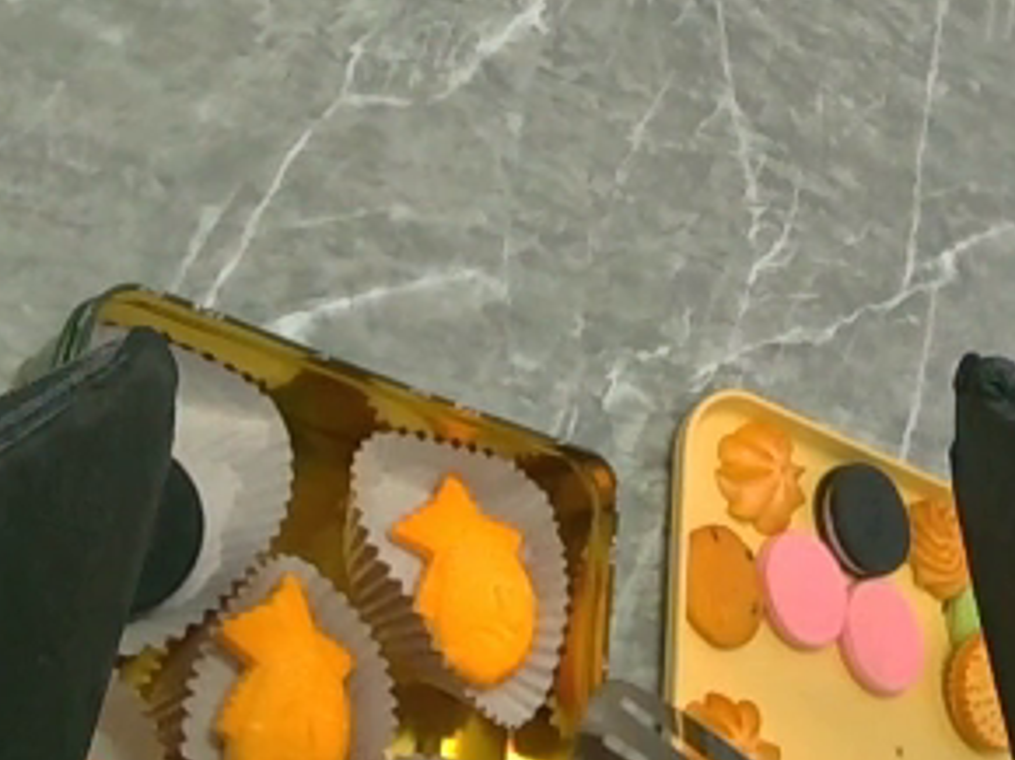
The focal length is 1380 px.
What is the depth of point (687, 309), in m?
0.556
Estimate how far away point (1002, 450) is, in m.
0.132
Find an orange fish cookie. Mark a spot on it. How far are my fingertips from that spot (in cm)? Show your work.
Where the fingertips would meet: at (556, 378), depth: about 14.9 cm
Orange fish cookie: at (481, 600), depth: about 41.3 cm
Ahead = object depth - fingertip depth = 41.3 - 14.9 = 26.4 cm
Right of the fingertips: about -3.3 cm
Down from the fingertips: about 9.8 cm
Distance = sqrt(ahead^2 + right^2 + down^2) = sqrt(26.4^2 + (-3.3)^2 + 9.8^2) = 28.4 cm
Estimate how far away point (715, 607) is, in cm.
49.2
